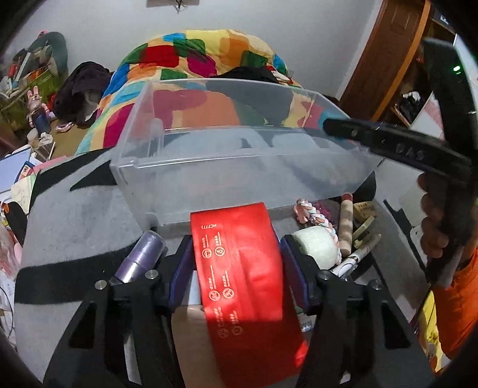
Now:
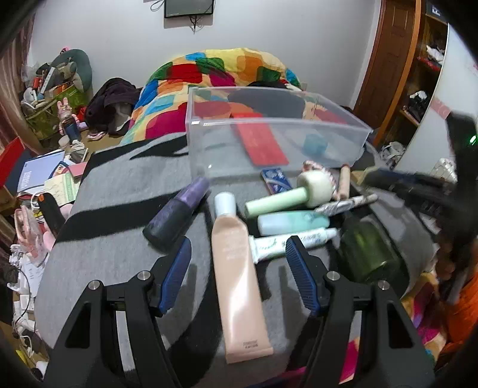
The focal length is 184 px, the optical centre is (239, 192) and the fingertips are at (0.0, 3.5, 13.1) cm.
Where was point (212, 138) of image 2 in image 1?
[159, 177]
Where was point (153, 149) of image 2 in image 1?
[96, 174]
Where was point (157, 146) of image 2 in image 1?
[102, 167]
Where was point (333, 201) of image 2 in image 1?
[335, 267]
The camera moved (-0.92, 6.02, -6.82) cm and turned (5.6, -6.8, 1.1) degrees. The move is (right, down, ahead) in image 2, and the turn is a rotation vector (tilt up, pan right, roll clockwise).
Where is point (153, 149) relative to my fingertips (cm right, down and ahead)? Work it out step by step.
In image 1: (96, 174)
Lens distortion: significant, but it mostly cancels in the depth
With the camera's turn undone = (96, 174) rotated by (-5.6, 6.8, -1.1) degrees = (129, 195)
Disparity in y = 195 - 149 = 46 px
Pixels from centre = 195 - 192 = 3 px
Depth = (focal length * move down - pixels from centre * move ahead) / disparity = (184 * 6.02 - 3 * (-6.82)) / 46 = (1107.68 - (-20.46)) / 46 = 1128.14 / 46 = 24.5 cm
Right of the camera ≈ -12.6 cm
Down from the camera ≈ -6.3 cm
From the fingertips = (right, down, depth) - fingertips = (-12.6, -6.3, 24.5) - (0.0, 3.5, 13.1) = (-12.6, -9.8, 11.4) cm
Between the fingers? no
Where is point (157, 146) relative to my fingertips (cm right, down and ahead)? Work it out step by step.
In image 1: (102, 167)
Lens distortion: significant, but it mostly cancels in the depth
With the camera's turn undone = (102, 167) rotated by (-5.6, 6.8, -1.1) degrees = (134, 189)
Disparity in y = 189 - 146 = 43 px
Pixels from centre = 189 - 192 = -3 px
Depth = (focal length * move down - pixels from centre * move ahead) / disparity = (184 * 6.02 - (-3) * (-6.82)) / 43 = (1107.68 - 20.46) / 43 = 1087.22 / 43 = 25.3 cm
Right of the camera ≈ -12.4 cm
Down from the camera ≈ -7.0 cm
From the fingertips = (right, down, depth) - fingertips = (-12.4, -7.0, 25.3) - (0.0, 3.5, 13.1) = (-12.4, -10.5, 12.2) cm
Between the fingers? no
